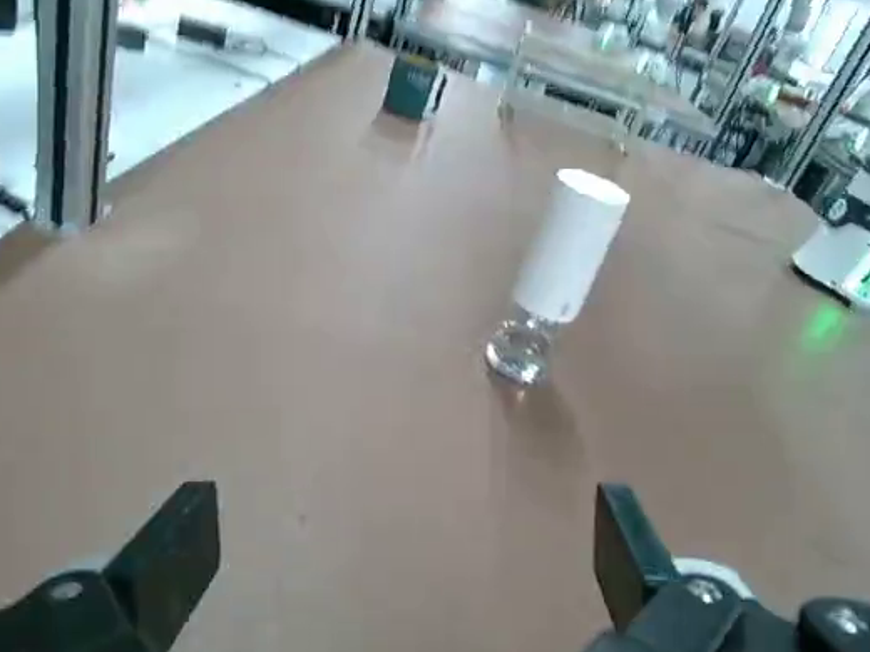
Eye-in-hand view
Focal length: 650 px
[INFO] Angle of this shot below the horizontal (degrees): 32
